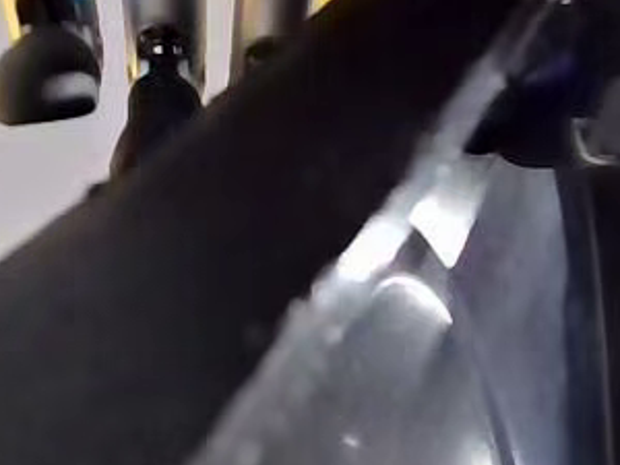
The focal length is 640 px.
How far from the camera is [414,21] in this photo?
3.02 inches

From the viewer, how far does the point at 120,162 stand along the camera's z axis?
0.093m

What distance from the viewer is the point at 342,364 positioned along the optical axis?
0.345 ft

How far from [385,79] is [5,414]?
5.0 centimetres

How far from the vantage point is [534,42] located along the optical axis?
0.072 m

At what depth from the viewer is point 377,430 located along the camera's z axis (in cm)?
12.3

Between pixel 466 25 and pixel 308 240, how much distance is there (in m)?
0.035

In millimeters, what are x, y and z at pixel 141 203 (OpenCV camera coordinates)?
(-16, -3, 59)

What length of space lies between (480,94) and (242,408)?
4.4 cm

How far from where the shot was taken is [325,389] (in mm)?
99

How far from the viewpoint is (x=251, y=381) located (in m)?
0.050

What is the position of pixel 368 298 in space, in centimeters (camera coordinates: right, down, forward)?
(0.9, 1.1, 11.0)

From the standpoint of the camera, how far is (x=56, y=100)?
0.097 m

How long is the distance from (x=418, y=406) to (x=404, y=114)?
88mm

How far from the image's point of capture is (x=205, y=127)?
2.64 inches

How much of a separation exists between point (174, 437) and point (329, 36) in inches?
1.94

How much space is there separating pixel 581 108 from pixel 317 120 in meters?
0.032

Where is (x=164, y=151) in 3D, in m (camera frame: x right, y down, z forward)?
(-0.015, -0.008, 0.065)
